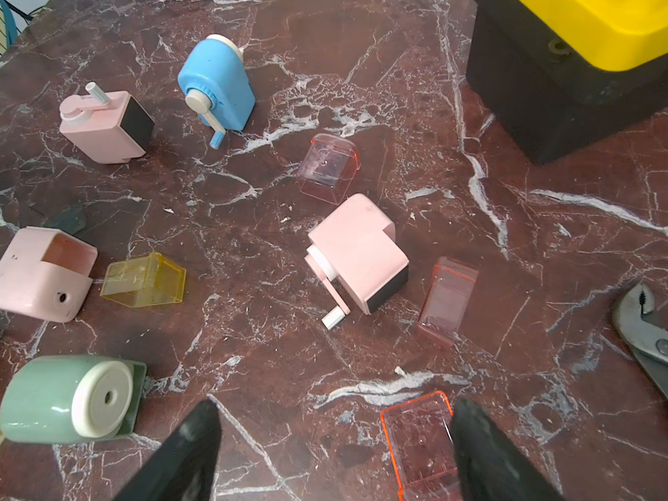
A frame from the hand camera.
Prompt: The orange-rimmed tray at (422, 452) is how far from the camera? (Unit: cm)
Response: 25.9 cm

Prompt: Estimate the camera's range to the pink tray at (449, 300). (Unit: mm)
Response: 254 mm

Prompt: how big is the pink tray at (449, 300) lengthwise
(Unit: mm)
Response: 57 mm

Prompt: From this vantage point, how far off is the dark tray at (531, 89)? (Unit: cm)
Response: 29.8 cm

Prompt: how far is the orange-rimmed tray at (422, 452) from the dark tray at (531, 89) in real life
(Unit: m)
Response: 0.298 m

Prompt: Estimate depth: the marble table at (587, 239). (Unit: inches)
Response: 12.1 in

